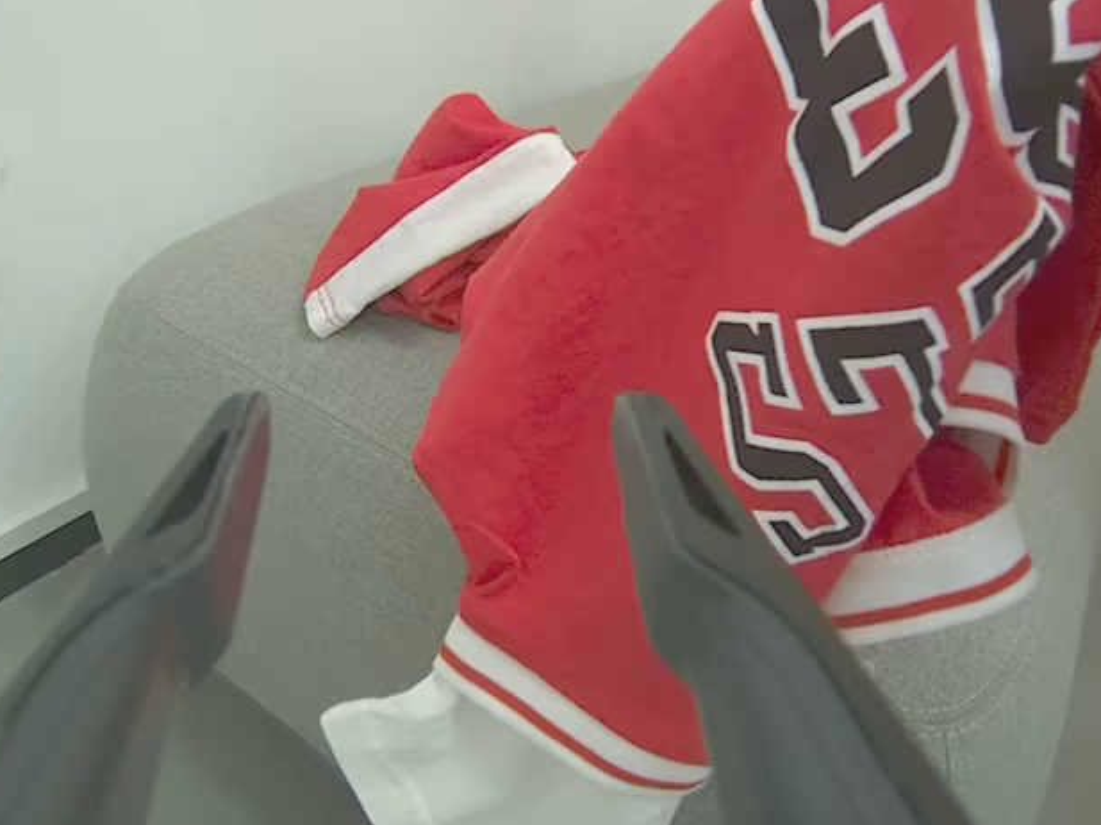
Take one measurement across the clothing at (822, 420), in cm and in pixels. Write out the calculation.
Actual span ≈ 16.1 cm
Opposite edges: (557, 186), (1022, 597)
Span in the image = sqrt((1022 - 557)^2 + (597 - 186)^2) = 621 px
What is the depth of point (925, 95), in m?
0.180
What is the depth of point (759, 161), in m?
0.206
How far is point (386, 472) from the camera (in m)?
0.419
